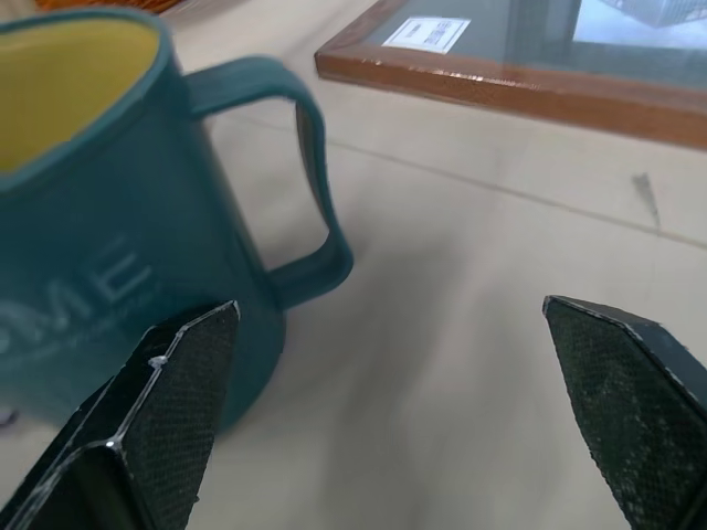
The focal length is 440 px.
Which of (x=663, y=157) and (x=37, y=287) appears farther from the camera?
(x=663, y=157)

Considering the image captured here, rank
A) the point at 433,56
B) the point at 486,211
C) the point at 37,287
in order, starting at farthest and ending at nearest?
the point at 433,56 → the point at 486,211 → the point at 37,287

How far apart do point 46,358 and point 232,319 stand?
35mm

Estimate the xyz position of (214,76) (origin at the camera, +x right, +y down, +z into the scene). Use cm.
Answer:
(-2.9, -4.0, 9.3)

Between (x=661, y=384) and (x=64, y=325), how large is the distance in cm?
9.9

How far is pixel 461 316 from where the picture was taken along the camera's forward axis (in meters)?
0.13

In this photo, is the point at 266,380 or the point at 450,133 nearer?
the point at 266,380

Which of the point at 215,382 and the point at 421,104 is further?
the point at 421,104

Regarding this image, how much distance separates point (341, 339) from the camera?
133mm

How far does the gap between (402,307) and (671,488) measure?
0.271 ft

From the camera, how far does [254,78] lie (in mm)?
93

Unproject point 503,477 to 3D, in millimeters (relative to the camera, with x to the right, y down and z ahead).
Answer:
(35, 49, 99)

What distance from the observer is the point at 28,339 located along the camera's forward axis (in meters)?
0.08

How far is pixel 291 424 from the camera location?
119 mm

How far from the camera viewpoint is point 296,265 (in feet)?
0.48

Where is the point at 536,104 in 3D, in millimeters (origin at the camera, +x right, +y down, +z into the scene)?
(85, -72, 194)

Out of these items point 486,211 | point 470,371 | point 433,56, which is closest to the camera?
point 470,371

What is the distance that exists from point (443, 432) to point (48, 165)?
10.0 cm

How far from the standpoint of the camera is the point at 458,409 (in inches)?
4.41

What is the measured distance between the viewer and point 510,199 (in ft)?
0.54

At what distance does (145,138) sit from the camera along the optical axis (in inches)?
2.90

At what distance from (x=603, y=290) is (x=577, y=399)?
5.9 centimetres
